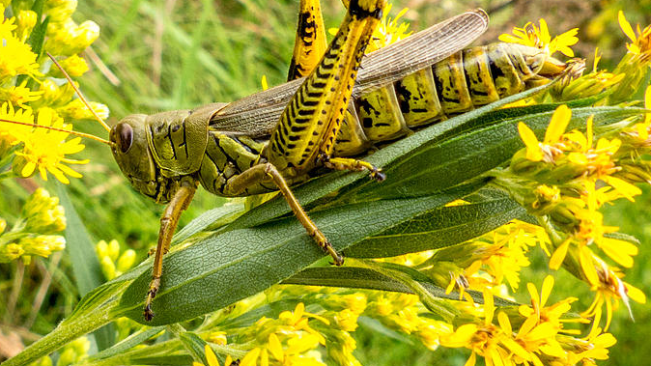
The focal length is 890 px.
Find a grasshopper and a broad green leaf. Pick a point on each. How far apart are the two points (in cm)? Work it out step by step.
Grasshopper: at (322, 105), depth ≈ 8.3 cm
Broad green leaf: at (261, 256), depth ≈ 7.0 cm
Gap in the image plane ≈ 1.4 cm
Depth gap = 8.3 - 7.0 = 1.3 cm
Distance = √(gap in the image plane² + depth gap²) = √(1.4² + 1.3²) = 1.9 cm
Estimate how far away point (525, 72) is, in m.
0.078
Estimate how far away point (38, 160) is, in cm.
7.9
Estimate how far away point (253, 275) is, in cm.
6.9
